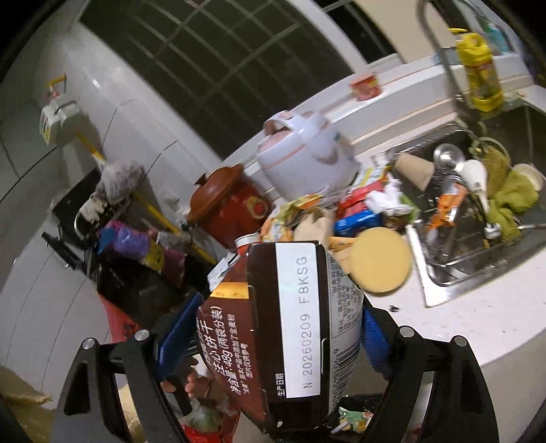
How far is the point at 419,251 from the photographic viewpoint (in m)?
0.258

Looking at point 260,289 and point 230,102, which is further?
point 230,102

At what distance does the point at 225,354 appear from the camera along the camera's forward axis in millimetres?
74

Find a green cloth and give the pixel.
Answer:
(508, 200)

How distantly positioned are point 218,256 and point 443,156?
1019 millimetres

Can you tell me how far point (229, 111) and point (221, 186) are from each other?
1.696 feet

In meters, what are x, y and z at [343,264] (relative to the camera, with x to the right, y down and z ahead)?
(0.098, 0.041, 0.287)

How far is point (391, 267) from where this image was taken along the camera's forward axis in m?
0.248

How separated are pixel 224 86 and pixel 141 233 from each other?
0.698m

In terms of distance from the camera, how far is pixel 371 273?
0.830 feet

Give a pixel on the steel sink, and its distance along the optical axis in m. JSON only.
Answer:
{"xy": [443, 272], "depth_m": 0.208}

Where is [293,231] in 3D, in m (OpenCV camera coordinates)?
(0.037, -0.010, 0.417)

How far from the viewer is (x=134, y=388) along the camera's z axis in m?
0.041

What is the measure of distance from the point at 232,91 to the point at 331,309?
955mm

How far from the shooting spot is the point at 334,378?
6.9cm

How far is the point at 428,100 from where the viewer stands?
383 millimetres

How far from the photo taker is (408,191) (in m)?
0.414

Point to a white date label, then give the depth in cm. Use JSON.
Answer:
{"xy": [286, 337], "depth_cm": 7.1}

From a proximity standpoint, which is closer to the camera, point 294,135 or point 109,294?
point 294,135

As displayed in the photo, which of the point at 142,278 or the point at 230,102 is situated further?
the point at 230,102
